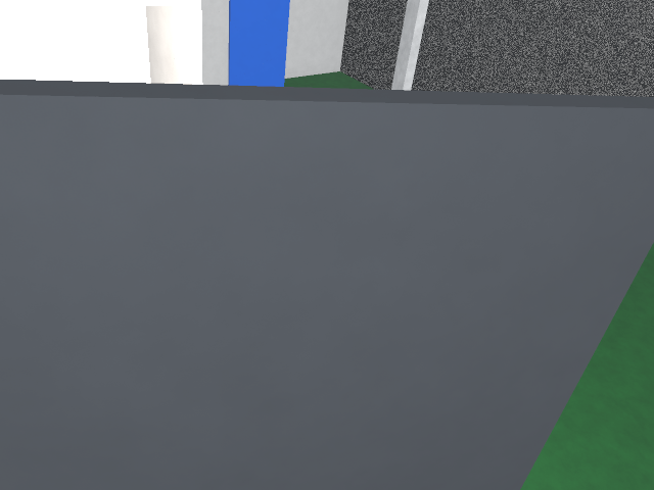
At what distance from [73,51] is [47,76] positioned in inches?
1.96

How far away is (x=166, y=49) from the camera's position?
79.8cm

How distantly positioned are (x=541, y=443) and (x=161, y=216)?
0.437 m

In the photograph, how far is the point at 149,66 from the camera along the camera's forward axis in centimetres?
87.1

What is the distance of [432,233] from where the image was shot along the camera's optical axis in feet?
1.180

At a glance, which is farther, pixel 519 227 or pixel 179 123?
pixel 519 227

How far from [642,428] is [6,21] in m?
2.191

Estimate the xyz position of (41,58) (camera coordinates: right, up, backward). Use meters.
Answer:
(-0.395, 0.258, -0.779)

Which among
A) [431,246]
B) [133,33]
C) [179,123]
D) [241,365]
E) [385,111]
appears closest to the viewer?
[179,123]

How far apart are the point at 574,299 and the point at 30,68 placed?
0.748 metres

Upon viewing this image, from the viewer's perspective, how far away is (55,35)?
0.774 m

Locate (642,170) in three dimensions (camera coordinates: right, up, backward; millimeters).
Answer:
(207, 49, -370)

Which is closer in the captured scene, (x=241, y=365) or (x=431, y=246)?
(x=431, y=246)

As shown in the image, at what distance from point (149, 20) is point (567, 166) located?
0.681 metres

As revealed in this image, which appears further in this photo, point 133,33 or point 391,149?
point 133,33

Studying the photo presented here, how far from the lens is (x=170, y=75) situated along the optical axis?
80.9 centimetres

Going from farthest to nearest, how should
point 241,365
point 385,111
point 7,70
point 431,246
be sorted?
1. point 7,70
2. point 241,365
3. point 431,246
4. point 385,111

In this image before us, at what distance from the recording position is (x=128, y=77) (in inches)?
33.88

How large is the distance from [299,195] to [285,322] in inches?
3.83

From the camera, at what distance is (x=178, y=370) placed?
1.240ft

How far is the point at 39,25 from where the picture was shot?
756 millimetres

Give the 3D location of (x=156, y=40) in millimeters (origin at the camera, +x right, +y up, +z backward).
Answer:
(-247, 297, -818)

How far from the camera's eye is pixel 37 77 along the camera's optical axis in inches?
31.04
